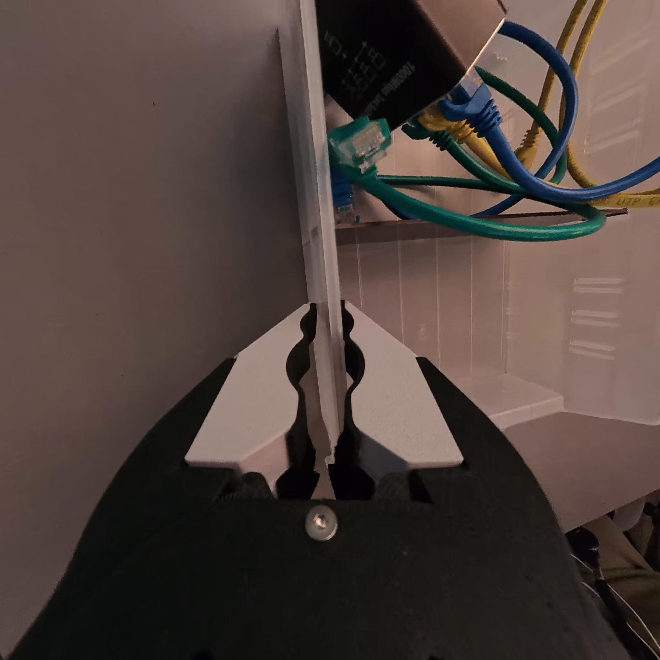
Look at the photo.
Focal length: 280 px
Operator: what depth is the dark flat board near (517,216) at
Robot: 0.172 m.
Operator: what depth is the black switch near (393,53) at
Robot: 0.105 m.
Operator: what depth is the loose green plug near (361,143) at
Robot: 0.110 m.
